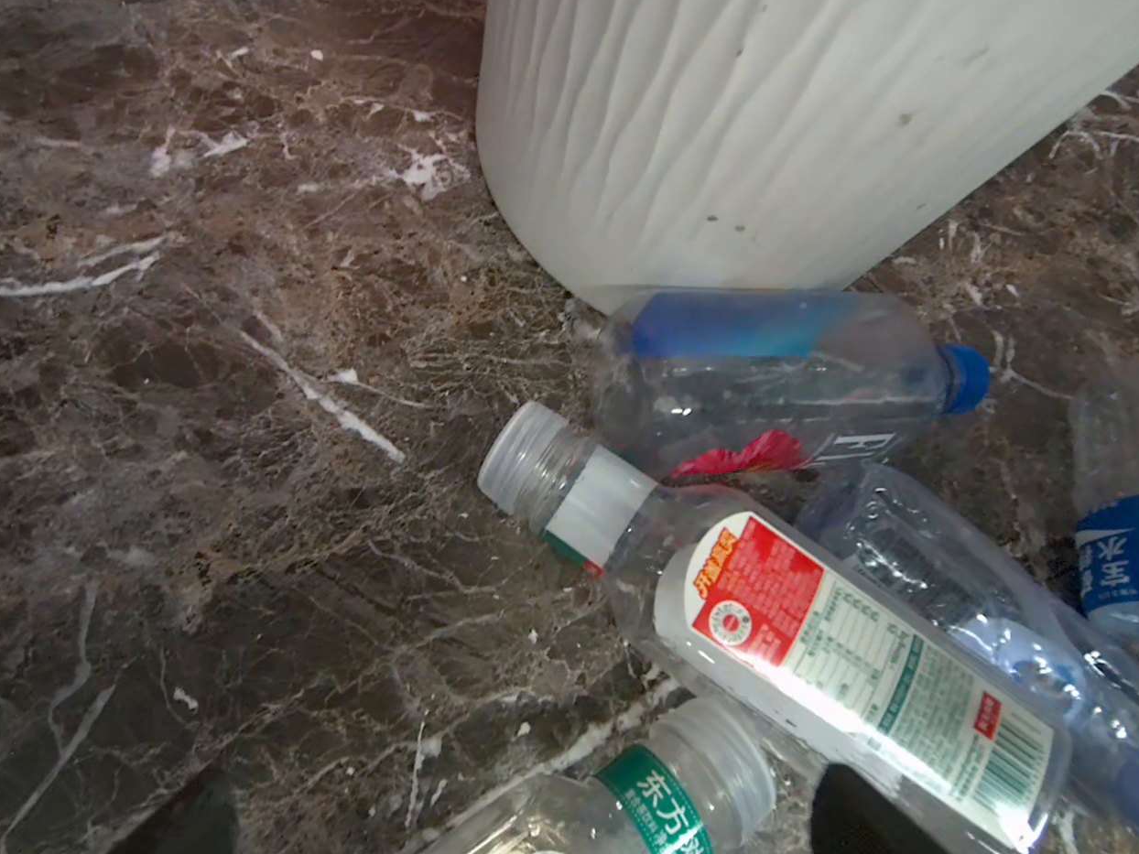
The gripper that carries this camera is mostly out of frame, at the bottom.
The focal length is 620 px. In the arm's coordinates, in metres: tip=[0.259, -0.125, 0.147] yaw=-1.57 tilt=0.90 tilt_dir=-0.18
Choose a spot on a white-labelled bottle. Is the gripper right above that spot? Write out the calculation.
White-labelled bottle: pixel (758, 620)
Spot straight below the gripper: (426, 767)
Gap right in the picture ≈ 0.097 m
Gap up in the picture ≈ 0.040 m
Picture right, in the arm's axes = (cos(yaw), sin(yaw)) = (cos(-1.57), sin(-1.57)) = (0.001, -1.000)
Picture up, in the arm's axes = (-sin(yaw), cos(yaw)) = (1.000, 0.001)
Move = gap right × picture right + gap up × picture up = 0.097 × (0.001, -1.000) + 0.040 × (1.000, 0.001) = (0.040, -0.097) m
New position = tip + move = (0.259, -0.125) + (0.040, -0.097) = (0.299, -0.222) m
Length of the move = √(0.040² + (-0.097)²) = 0.105 m
Lined up (within 0.02 m)? 0.105 ≥ 0.02, so no
